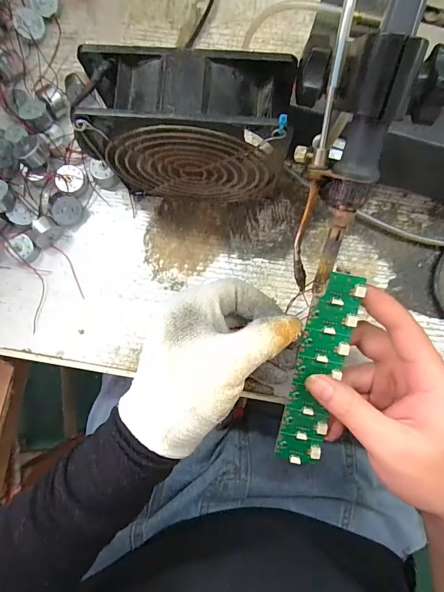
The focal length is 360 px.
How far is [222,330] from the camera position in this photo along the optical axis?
227mm

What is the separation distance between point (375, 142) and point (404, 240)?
0.504 feet

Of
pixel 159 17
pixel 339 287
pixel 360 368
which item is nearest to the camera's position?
pixel 339 287

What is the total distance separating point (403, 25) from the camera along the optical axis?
147mm

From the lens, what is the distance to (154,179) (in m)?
0.26

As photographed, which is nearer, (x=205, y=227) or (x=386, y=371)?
(x=386, y=371)

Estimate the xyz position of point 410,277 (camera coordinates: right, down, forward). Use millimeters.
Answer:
(155, -15, 295)

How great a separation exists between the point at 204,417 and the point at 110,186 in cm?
21.5

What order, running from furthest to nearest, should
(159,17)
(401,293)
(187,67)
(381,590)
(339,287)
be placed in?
(381,590), (159,17), (401,293), (339,287), (187,67)

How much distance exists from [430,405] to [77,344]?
0.26 metres

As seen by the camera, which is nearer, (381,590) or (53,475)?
(53,475)

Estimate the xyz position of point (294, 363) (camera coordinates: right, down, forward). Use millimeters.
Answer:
(50, 46, 244)

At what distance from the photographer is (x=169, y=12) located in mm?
324

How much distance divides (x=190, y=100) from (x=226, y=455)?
32.9cm

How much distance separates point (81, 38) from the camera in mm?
319

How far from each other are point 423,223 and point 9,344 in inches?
14.24

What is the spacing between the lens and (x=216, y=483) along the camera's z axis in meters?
0.36

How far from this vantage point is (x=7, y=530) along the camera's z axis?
0.769ft

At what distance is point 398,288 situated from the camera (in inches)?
11.61

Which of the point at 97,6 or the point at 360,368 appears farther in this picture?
the point at 97,6

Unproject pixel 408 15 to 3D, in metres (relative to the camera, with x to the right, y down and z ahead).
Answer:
(0.076, -0.114, 0.146)

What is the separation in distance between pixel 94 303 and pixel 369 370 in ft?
0.73

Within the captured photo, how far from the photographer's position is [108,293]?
30.2cm
